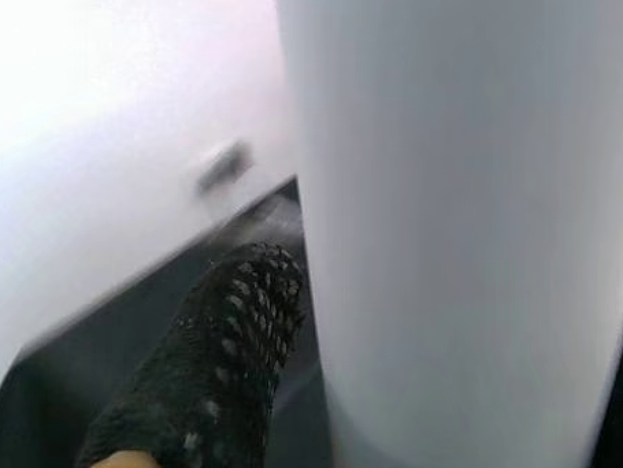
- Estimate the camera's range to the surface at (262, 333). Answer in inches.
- It's roughly 2.9 inches from the lens.
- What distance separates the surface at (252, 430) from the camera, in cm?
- Roughly 6.4 centimeters.
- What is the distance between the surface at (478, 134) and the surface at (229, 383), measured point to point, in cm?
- Around 3.9 centimeters.
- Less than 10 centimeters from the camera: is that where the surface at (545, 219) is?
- yes
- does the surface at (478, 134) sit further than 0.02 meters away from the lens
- yes
